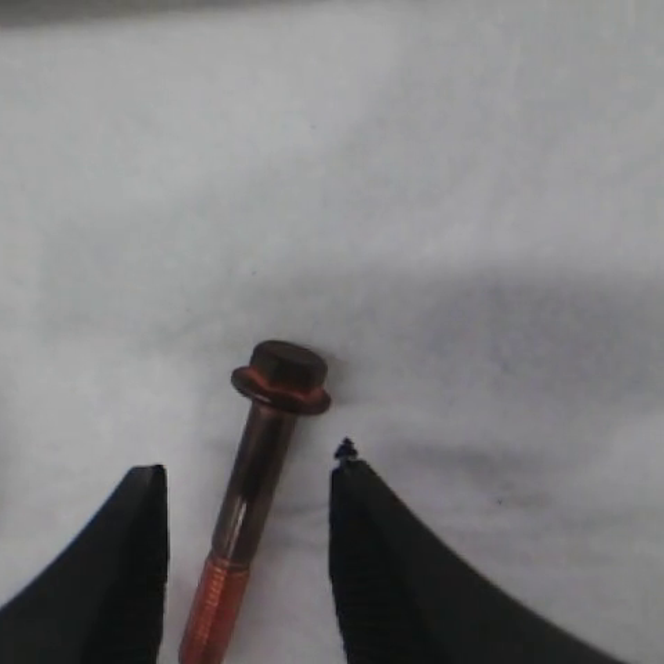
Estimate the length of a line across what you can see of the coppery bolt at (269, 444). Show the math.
True size ≈ 6.2 cm
Opposite edges: (237, 619), (289, 343)
Size in the image = sqrt((289 - 237)^2 + (619 - 343)^2) = 281 px
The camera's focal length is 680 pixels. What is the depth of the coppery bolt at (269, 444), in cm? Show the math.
Depth = focal length * true size / size in the image = 680 * 6.2 / 281 = 15.0 cm
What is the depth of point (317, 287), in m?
0.151
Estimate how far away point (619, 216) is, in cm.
14.5
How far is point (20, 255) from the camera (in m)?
0.156
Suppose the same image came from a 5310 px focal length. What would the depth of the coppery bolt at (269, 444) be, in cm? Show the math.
Depth = focal length * true size / size in the image = 5310 * 6.2 / 281 = 117.2 cm
